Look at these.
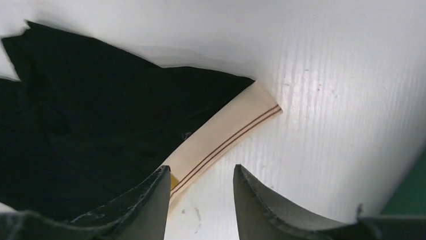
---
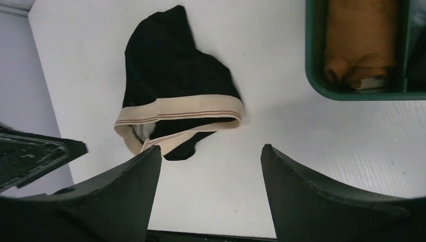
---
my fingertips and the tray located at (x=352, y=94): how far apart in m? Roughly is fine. The gap from the gripper tips to the tray located at (x=352, y=94) is around 0.12m.
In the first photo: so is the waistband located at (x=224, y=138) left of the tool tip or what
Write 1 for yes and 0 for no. 0
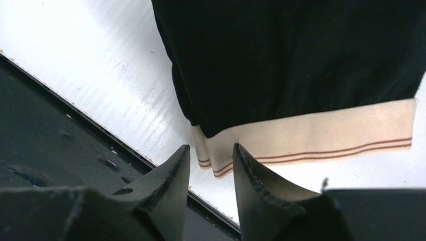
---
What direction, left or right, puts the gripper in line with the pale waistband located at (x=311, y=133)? To line up with the pale waistband located at (x=311, y=133), the gripper must shift right.
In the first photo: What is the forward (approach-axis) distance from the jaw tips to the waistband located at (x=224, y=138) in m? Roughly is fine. Along where the gripper points, the separation between its tips and the waistband located at (x=224, y=138) is 0.07m.
